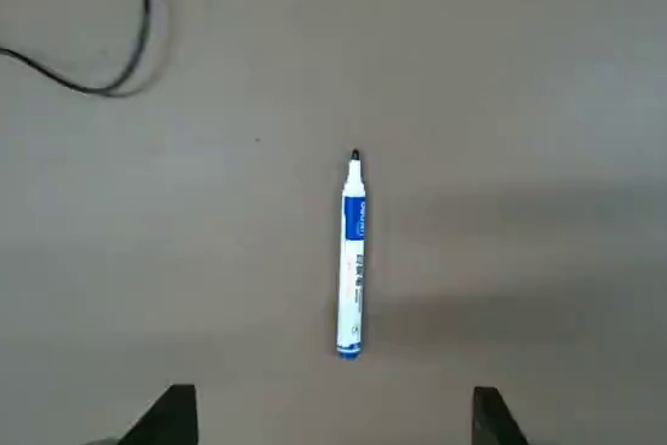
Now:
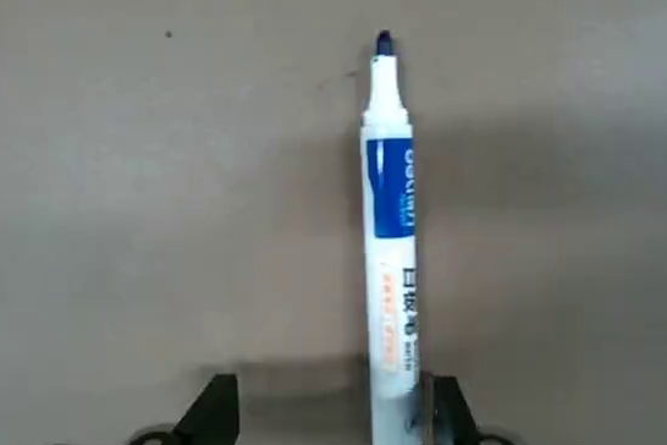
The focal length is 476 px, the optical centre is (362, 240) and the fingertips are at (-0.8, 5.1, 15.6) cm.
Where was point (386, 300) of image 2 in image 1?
[348, 269]
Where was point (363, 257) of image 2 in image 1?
[339, 252]
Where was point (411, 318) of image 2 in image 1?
[358, 278]
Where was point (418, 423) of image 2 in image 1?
[359, 329]
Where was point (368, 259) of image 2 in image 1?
[341, 253]
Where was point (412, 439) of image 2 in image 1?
[355, 337]
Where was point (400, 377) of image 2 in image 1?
[352, 307]
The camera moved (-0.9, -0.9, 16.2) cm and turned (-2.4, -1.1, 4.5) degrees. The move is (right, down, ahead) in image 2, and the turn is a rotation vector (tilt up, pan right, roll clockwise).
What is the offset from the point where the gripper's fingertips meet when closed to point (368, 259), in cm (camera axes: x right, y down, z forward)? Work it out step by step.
Same point in image 1: (341, 253)
Lens distortion: small
With the camera's turn undone = (341, 253) rotated by (2.4, 1.1, -4.5) degrees = (350, 234)
Disparity in y = 234 - 259 = -25 px
Pixels from centre = 234 - 240 = -6 px
Depth = (focal length * move down - pixels from centre * move ahead) / disparity = (476 * (-0.9) - (-6) * 16.2) / (-25) = (-428.4 - (-97.2)) / (-25) = -331.2 / (-25) = 13.2 cm
Right of the camera = (x - centre x) * depth / focal length = (368 - 362) * 13.2 / 476 = 0.2 cm
Down from the camera = (y - centre y) * depth / focal length = (259 - 240) * 13.2 / 476 = 0.5 cm
Offset = (right, down, depth) - fingertips = (0.2, 0.5, 13.2) - (-0.8, 5.1, 15.6) = (1.0, -4.6, -2.4) cm
Would the fingertips close on that exact spot? no
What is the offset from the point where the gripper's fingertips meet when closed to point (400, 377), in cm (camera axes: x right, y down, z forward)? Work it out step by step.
Same point in image 1: (352, 307)
Lens distortion: small
With the camera's turn undone = (352, 307) rotated by (2.4, 1.1, -4.5) degrees = (366, 287)
Disparity in y = 287 - 377 = -90 px
Pixels from centre = 287 - 240 = 47 px
Depth = (focal length * move down - pixels from centre * move ahead) / disparity = (476 * (-0.9) - 47 * 16.2) / (-90) = (-428.4 - 761.4) / (-90) = -1189.8 / (-90) = 13.2 cm
Right of the camera = (x - centre x) * depth / focal length = (400 - 362) * 13.2 / 476 = 1.1 cm
Down from the camera = (y - centre y) * depth / focal length = (377 - 240) * 13.2 / 476 = 3.8 cm
Offset = (right, down, depth) - fingertips = (1.1, 3.8, 13.2) - (-0.8, 5.1, 15.6) = (1.9, -1.3, -2.4) cm
Would the fingertips close on that exact spot? maybe
